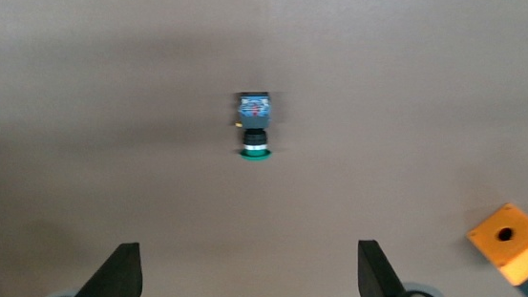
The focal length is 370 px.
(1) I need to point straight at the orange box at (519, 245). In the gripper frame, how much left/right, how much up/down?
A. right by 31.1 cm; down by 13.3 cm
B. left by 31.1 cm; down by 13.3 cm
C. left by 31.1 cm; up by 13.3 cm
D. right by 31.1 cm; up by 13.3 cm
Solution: A
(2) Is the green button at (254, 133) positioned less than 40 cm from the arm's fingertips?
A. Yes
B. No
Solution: A
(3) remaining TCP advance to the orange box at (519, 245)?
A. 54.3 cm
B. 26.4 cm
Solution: B
